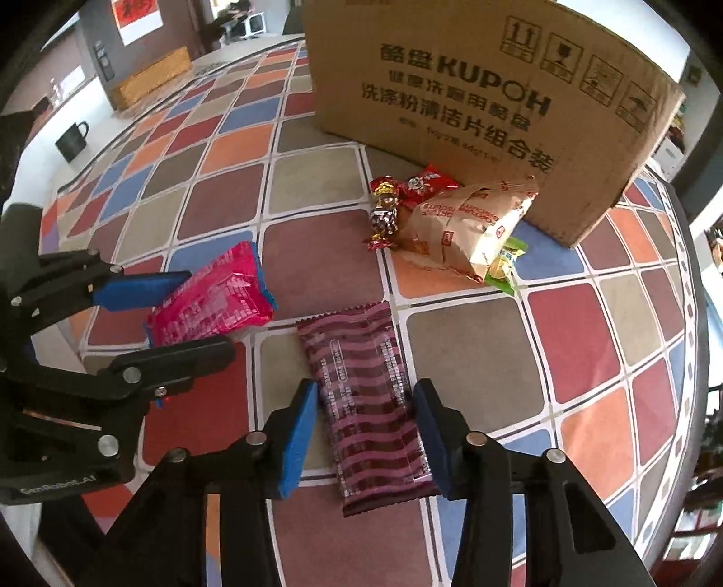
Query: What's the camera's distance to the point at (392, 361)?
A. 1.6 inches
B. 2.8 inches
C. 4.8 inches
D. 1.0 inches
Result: C
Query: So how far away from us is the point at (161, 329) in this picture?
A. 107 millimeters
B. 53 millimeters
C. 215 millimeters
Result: A
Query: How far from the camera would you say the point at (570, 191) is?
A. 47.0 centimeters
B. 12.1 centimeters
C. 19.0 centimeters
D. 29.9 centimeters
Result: B
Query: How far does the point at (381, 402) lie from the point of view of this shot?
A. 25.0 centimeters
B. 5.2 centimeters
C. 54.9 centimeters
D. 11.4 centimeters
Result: D
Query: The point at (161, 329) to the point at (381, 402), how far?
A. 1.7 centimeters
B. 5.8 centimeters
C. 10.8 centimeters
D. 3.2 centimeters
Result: C
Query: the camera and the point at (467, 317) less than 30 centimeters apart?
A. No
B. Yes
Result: B
